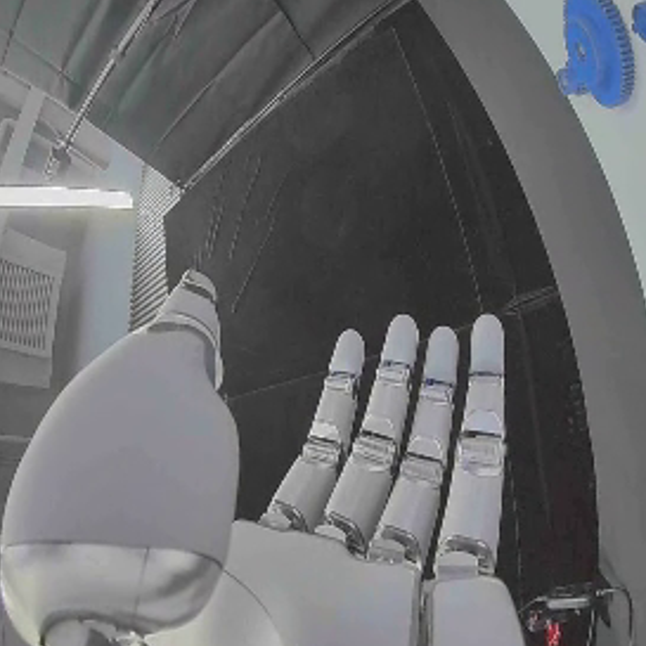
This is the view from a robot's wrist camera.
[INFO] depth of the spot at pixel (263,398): 90.8 centimetres
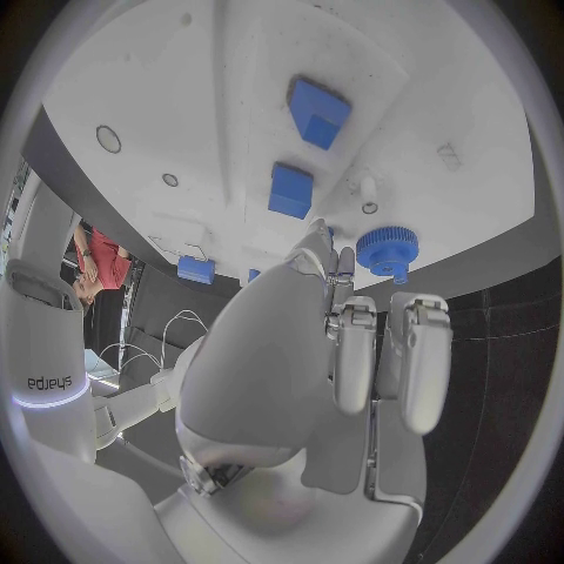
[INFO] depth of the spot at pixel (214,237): 17.7 centimetres
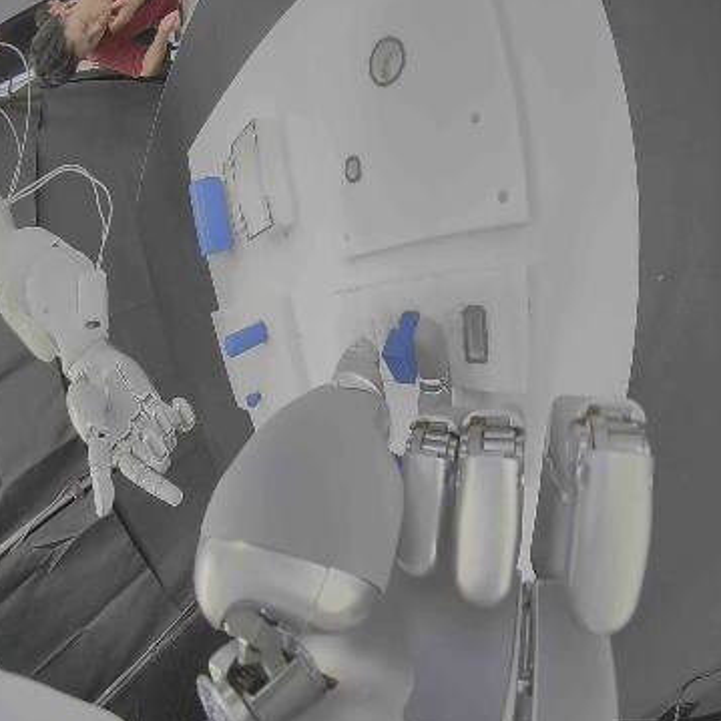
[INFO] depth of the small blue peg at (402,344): 13.3 centimetres
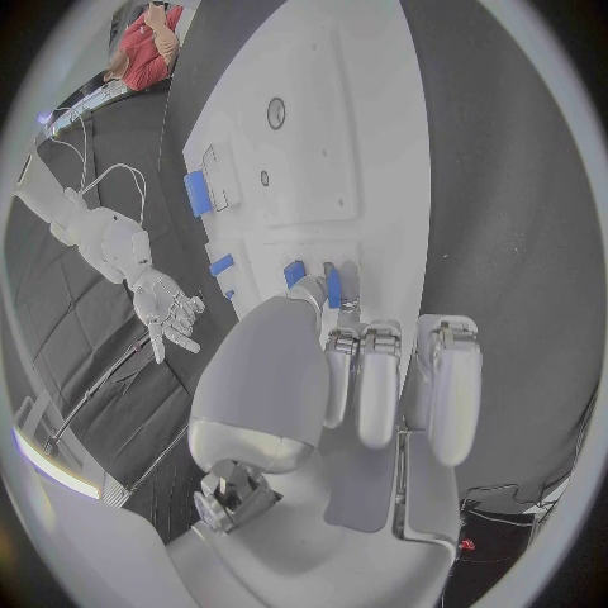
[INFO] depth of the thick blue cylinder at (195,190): 22.0 centimetres
